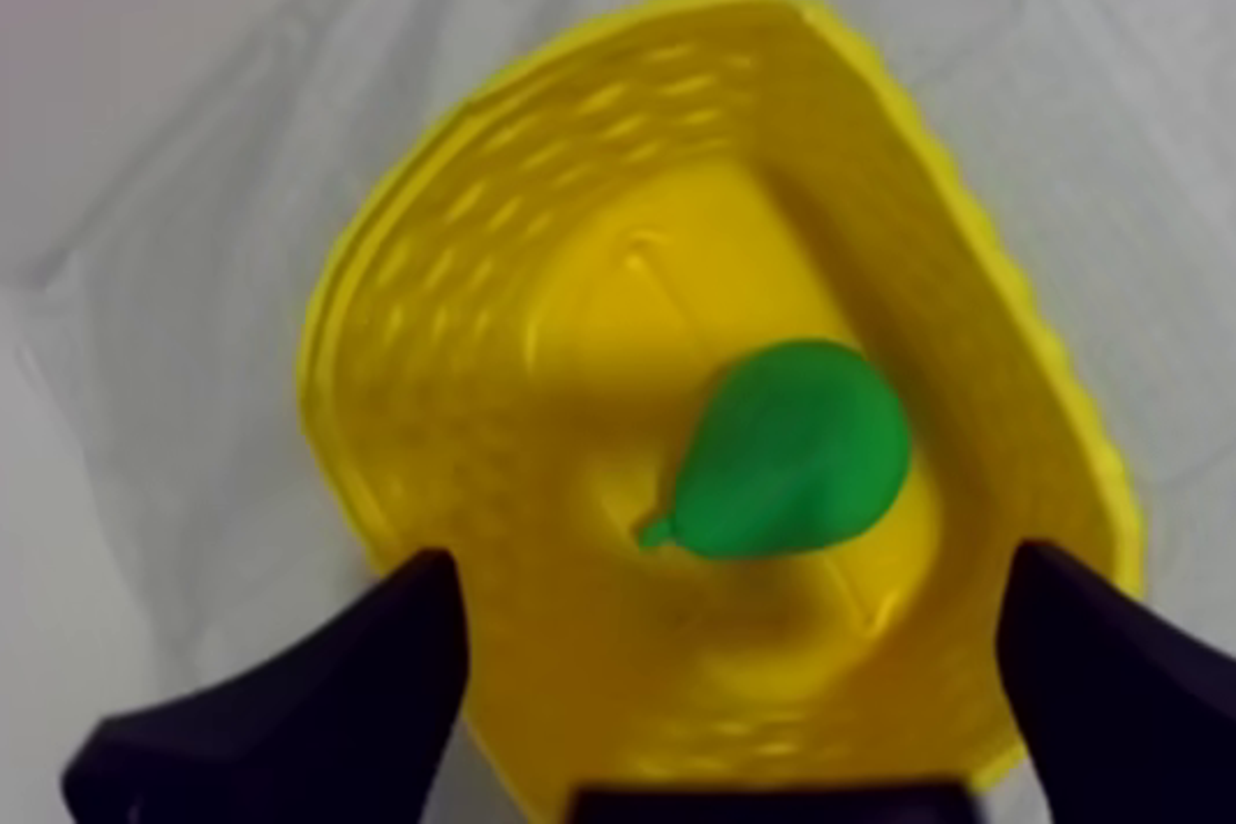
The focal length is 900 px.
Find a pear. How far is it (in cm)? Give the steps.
Location: (790, 475)
Opposite edges: (700, 424), (882, 515)
Span in pixels = sqrt((882 - 700)^2 + (515 - 424)^2) = 203 px
Real span ≈ 6.2 cm
Depth = focal length * real span / span in pixels = 900 * 6.2 / 203 = 27.5 cm
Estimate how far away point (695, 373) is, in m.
0.34
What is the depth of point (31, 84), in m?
0.32
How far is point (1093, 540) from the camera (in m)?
0.22
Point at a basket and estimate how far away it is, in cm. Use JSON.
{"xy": [683, 202], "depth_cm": 33.3}
